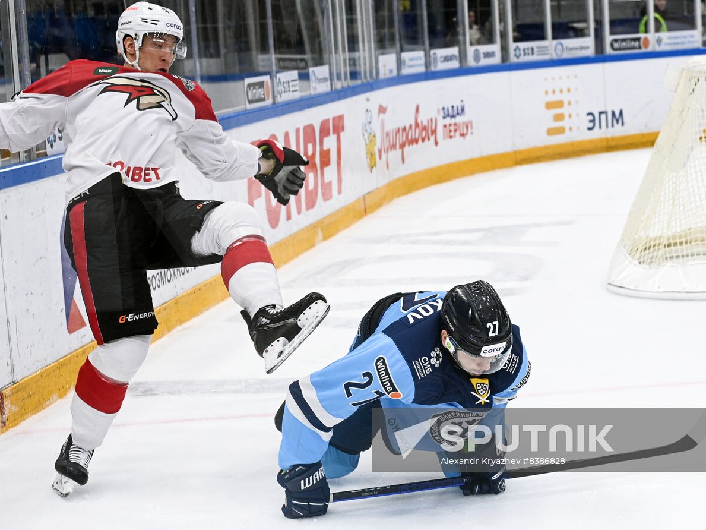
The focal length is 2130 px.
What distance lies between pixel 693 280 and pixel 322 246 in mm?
4812

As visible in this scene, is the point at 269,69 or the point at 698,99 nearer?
the point at 698,99

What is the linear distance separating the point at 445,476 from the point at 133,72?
5.20 feet

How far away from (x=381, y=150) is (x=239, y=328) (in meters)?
8.20

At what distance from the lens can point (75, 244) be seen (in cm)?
644

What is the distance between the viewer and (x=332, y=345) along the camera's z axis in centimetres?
1040

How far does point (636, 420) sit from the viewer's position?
772 cm

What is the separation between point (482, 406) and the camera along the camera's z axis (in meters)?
6.04

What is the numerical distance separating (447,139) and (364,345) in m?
16.9

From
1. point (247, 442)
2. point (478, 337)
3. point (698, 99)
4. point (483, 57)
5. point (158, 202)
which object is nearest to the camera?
point (478, 337)

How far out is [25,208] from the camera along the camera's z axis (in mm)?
8704

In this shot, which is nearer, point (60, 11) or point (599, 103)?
point (60, 11)

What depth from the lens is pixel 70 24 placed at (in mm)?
10025

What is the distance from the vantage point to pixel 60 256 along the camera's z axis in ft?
30.2

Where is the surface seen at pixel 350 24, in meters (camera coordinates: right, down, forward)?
(-0.03, -2.06, 18.25)

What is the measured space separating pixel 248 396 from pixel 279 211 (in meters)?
5.67

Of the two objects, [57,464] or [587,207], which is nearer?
[57,464]

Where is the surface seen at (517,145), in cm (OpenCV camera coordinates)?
(190, -137, 2459)

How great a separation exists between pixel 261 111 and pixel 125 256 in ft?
25.3

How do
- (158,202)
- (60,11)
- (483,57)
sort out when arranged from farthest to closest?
(483,57)
(60,11)
(158,202)

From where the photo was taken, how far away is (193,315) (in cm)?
1190

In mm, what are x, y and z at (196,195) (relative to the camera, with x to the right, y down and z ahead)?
(-894, -399, 12183)

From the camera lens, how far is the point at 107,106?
6.49 m
